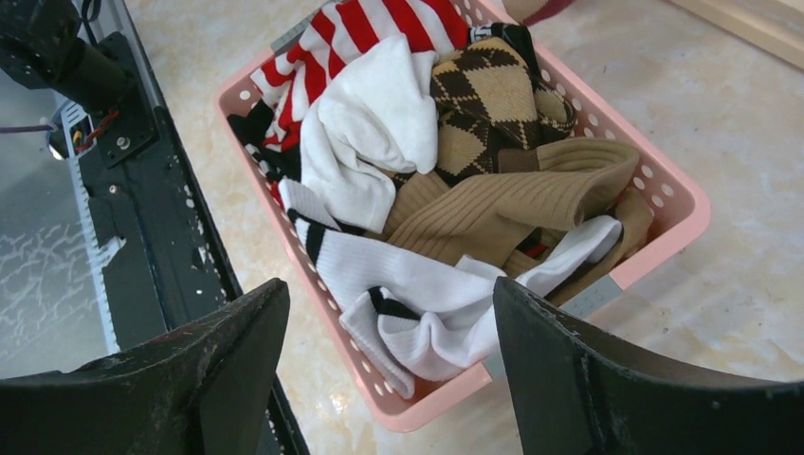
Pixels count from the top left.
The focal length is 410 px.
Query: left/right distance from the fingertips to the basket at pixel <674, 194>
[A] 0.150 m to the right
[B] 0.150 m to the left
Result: A
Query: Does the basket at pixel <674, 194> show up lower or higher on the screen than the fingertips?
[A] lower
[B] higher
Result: B
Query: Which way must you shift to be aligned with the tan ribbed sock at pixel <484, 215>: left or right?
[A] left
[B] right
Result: B
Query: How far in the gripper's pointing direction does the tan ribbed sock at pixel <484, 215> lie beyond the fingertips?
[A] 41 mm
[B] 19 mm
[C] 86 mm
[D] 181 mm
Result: C
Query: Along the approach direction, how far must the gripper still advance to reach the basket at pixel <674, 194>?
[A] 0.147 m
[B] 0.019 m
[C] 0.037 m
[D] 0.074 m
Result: D
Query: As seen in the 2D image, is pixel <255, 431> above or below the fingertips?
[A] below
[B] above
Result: A
